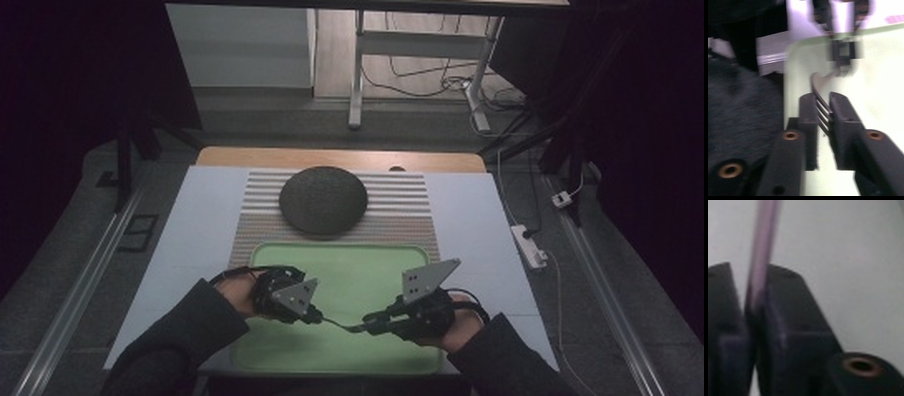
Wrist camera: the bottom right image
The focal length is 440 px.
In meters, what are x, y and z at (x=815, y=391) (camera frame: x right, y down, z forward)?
(0.002, 0.018, 0.086)

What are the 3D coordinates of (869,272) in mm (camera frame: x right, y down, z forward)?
(22, -9, 171)

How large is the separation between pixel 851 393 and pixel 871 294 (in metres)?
0.10

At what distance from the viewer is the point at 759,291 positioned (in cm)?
10.0

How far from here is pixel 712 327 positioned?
0.278ft

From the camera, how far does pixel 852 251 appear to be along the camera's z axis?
17.3 cm

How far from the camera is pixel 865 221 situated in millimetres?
177

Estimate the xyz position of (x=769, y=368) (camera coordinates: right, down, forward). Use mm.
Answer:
(-8, 14, 87)

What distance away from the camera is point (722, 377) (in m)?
0.08

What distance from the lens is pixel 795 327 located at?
0.09 metres

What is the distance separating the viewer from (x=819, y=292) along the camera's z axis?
167 mm

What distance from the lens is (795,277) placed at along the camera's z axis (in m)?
0.11

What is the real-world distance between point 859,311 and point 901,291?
1.7 cm

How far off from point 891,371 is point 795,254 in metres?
0.10

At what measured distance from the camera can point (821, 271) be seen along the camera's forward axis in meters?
0.17

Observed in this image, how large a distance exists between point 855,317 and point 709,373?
9.7cm
